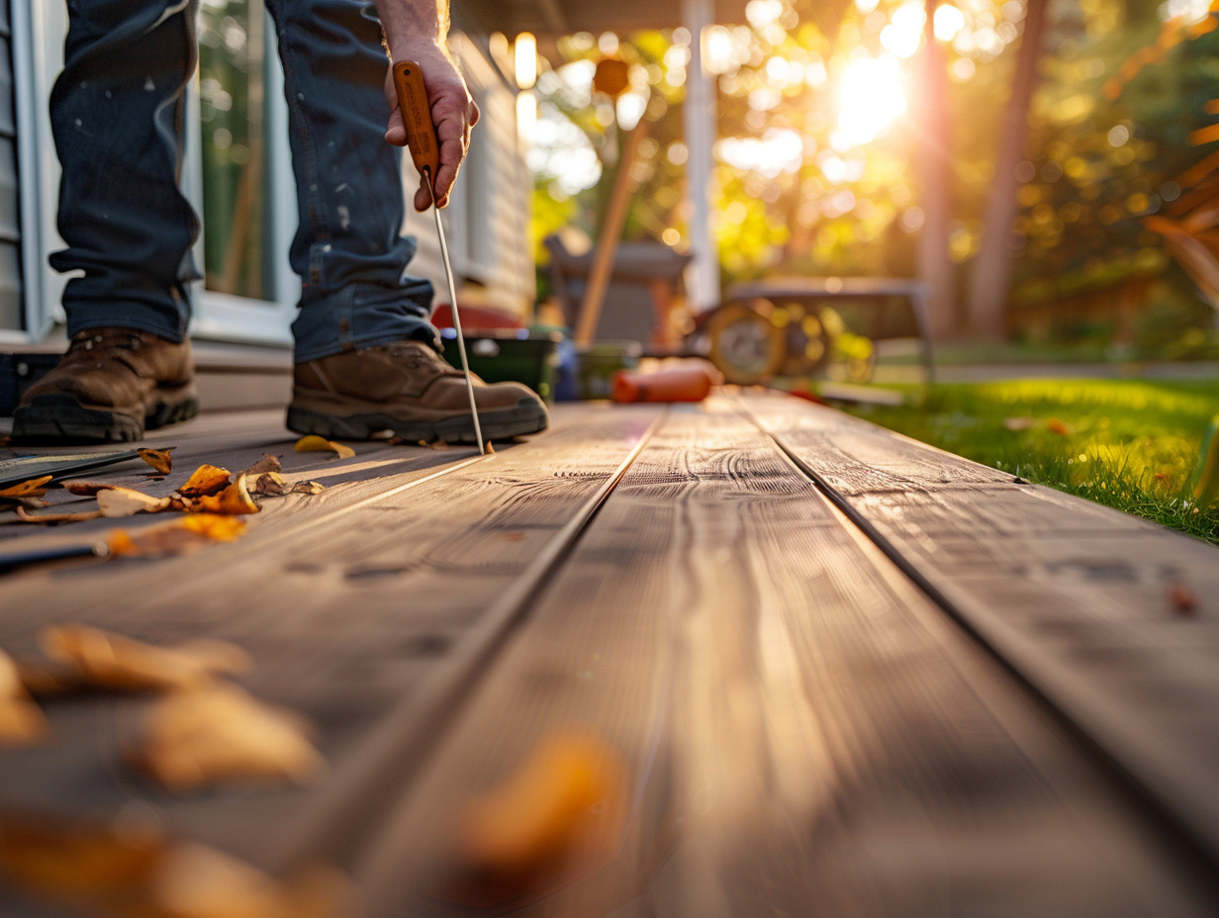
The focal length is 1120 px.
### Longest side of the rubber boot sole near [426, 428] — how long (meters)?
0.30

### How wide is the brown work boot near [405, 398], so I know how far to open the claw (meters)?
0.12

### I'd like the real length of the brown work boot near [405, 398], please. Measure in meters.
0.30

